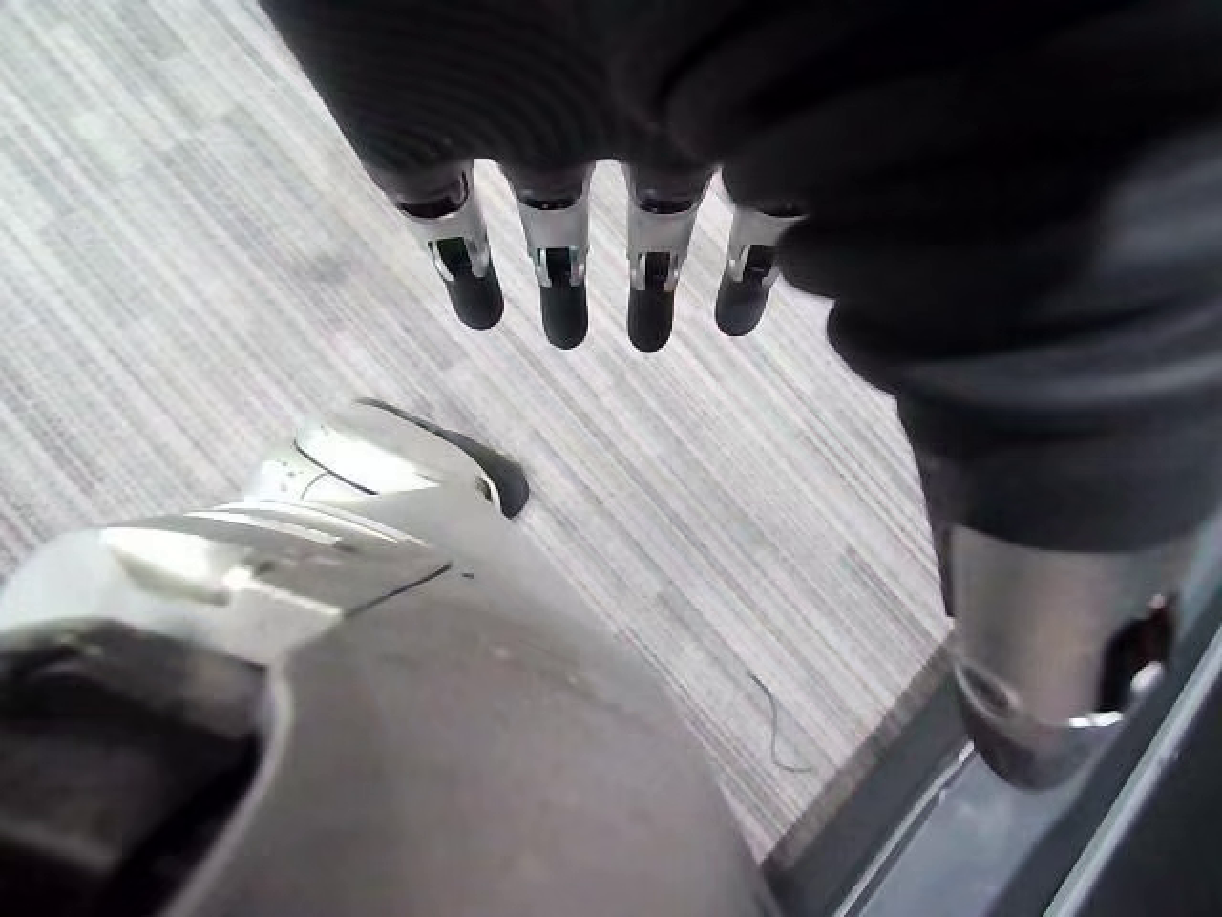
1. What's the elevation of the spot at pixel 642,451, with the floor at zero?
It's 0.0 cm up.
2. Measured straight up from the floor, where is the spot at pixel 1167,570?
Its height is 54.0 cm.
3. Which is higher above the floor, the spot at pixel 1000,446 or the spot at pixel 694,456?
The spot at pixel 1000,446 is higher.
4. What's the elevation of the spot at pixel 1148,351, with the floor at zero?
Its height is 55.3 cm.
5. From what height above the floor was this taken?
It's 59.3 cm up.
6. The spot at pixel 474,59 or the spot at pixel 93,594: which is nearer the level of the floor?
The spot at pixel 93,594 is lower.
